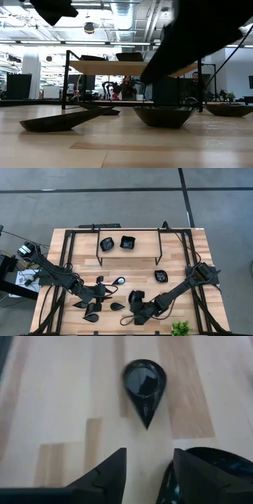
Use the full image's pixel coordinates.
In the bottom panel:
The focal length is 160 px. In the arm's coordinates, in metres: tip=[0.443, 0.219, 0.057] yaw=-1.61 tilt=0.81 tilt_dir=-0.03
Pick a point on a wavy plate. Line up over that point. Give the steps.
Wavy plate: at (235, 467)
Going straight down, the gripper lands at: (146, 470)
Error right in the image ~ 0.067 m
Error up in the image ~ -0.004 m
Image right, in the arm's axes = (cos(yaw), sin(yaw)) = (cos(-1.61), sin(-1.61)) = (-0.039, -0.999)
Image up, in the arm's axes = (-sin(yaw), cos(yaw)) = (0.999, -0.039)
Move = error right * image right + error up * image up = 0.067 * (-0.039, -0.999) + (-0.004) * (0.999, -0.039) = (-0.007, -0.067) m
Target = tip + move = (0.443, 0.219) + (-0.007, -0.067) = (0.436, 0.152) m
Length of the move = sqrt((-0.007)**2 + (-0.067)**2) = 0.067 m
Lined up already (within 0.02 m)? 0.067 >= 0.02, so no
